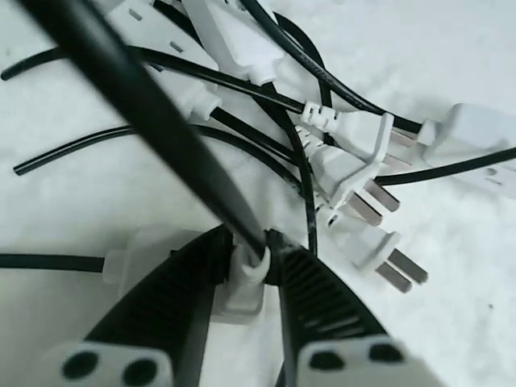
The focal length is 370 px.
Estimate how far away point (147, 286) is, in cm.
10.1
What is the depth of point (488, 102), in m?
0.18
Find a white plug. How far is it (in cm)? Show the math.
Pixel: (246, 54)
Opposite edges: (211, 55), (252, 18)
Span in pixels = √((252 - 211)² + (55 - 18)²) = 55 px
Real span ≈ 2.3 cm
Depth = focal length × real span / span in pixels = 370 × 2.3 / 55 = 15.5 cm
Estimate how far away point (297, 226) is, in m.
0.15
